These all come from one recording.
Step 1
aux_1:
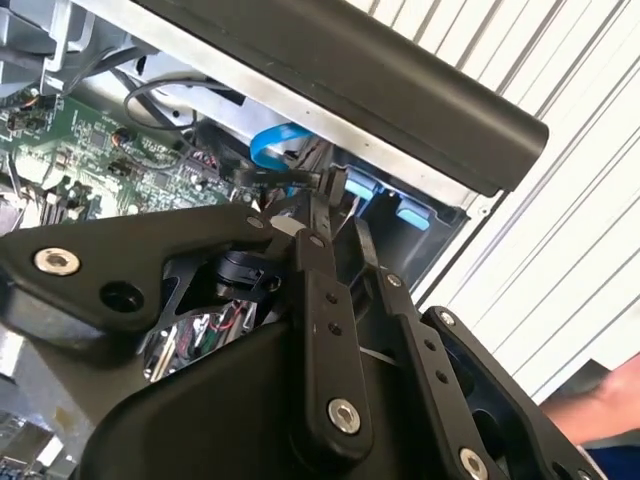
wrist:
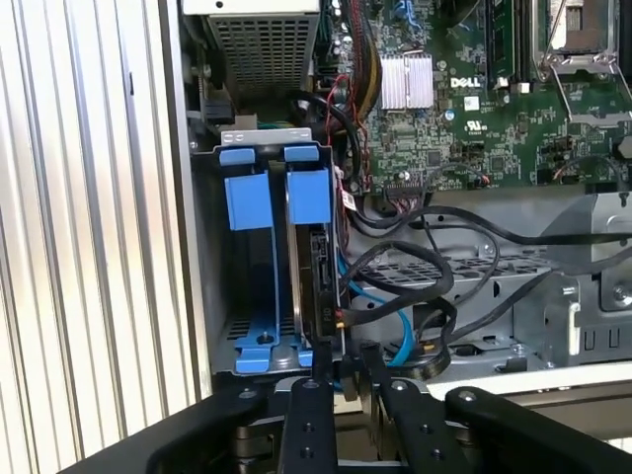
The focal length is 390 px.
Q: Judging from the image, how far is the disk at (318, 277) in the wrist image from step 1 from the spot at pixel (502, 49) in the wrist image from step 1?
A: About 10.3 inches
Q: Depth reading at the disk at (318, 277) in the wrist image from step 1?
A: About 7.9 inches
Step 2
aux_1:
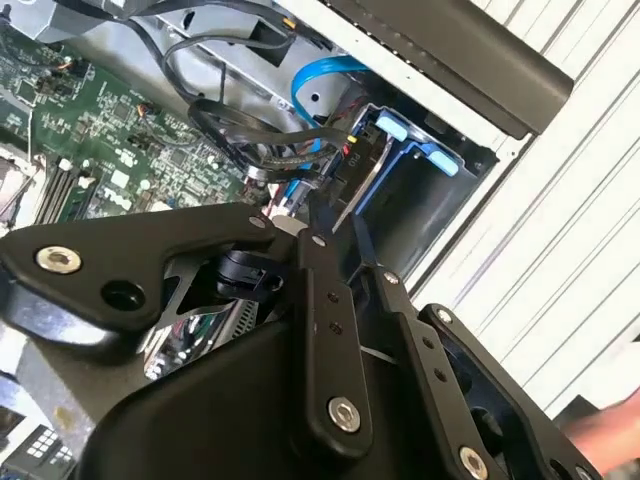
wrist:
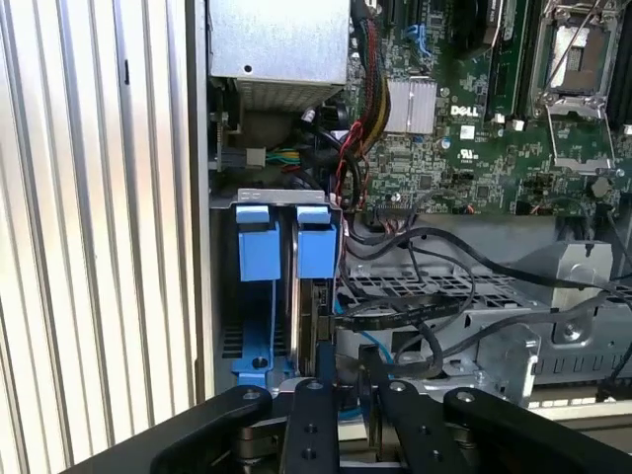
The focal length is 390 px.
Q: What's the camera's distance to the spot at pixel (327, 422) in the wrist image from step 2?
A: About 3.5 inches
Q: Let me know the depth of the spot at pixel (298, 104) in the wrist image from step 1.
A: About 11.7 inches
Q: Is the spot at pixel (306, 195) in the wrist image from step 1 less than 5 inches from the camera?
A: No
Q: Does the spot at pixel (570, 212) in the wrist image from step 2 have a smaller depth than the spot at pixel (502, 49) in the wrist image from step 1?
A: No
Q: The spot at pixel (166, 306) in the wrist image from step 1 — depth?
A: About 13.6 inches
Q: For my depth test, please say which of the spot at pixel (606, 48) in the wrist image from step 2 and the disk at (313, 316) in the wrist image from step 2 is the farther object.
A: The spot at pixel (606, 48) in the wrist image from step 2
